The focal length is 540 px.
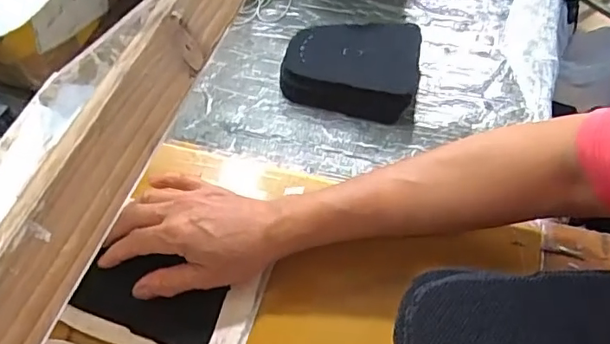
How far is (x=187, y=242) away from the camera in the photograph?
400 millimetres

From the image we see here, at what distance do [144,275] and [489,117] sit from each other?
352 millimetres

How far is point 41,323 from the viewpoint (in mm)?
208

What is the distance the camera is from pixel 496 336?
0.32 metres

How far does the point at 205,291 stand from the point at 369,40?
30.0cm

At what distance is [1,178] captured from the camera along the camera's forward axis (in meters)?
0.42

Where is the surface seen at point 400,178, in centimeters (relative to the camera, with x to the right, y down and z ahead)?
(7.0, 0.4, 38.6)

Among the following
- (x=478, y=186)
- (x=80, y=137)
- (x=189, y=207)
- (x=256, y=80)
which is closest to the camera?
(x=80, y=137)

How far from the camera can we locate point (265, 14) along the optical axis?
2.162 ft

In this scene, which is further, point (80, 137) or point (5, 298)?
point (80, 137)

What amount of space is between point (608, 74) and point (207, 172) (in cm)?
68.1

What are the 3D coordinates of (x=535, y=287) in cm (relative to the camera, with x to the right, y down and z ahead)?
(14.1, 7.0, 32.6)

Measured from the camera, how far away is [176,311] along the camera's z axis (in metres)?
0.42

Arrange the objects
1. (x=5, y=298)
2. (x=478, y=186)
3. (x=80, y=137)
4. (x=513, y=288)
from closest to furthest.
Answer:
(x=5, y=298)
(x=80, y=137)
(x=513, y=288)
(x=478, y=186)

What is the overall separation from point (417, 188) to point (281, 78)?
24.3cm

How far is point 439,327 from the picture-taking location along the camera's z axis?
32.2 centimetres

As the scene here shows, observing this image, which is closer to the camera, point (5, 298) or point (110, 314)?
point (5, 298)

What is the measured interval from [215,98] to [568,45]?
605mm

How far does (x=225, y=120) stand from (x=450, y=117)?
237 mm

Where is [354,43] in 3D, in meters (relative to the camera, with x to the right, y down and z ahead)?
(0.053, -0.136, 0.557)

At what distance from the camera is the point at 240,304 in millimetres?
419

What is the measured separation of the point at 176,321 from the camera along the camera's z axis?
41.7cm

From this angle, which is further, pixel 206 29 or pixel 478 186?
pixel 478 186
